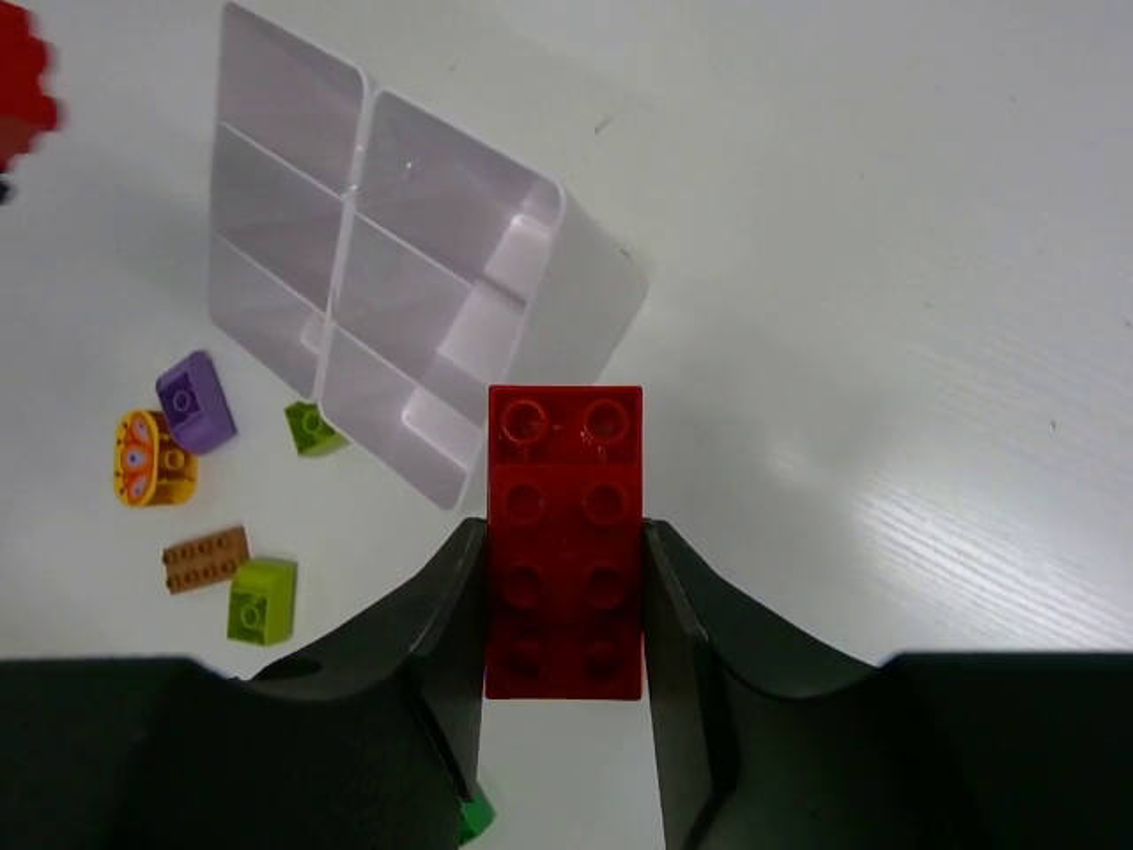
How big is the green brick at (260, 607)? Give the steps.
Physical size ≈ 5.0 cm
Edges: (258, 643), (265, 560)
Apparent size = √((265 - 258)² + (643 - 560)²) = 83 px
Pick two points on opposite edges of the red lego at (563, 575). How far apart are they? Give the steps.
Physical size ≈ 6.1 cm
Edges: (563, 386), (563, 696)
Apparent size = 696 - 386 = 310 px
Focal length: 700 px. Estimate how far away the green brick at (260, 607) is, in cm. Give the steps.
Distance = focal length · physical size / apparent size = 700 · 5.0 / 83 = 42.2 cm
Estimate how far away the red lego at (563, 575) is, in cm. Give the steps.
Distance = focal length · physical size / apparent size = 700 · 6.1 / 310 = 13.8 cm
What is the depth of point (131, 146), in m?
0.50
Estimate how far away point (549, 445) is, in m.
0.14
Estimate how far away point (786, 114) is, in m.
0.34
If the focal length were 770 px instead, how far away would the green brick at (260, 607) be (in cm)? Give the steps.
Distance = focal length · physical size / apparent size = 770 · 5.0 / 83 = 46.4 cm
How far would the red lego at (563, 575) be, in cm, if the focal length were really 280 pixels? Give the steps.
Distance = focal length · physical size / apparent size = 280 · 6.1 / 310 = 5.5 cm
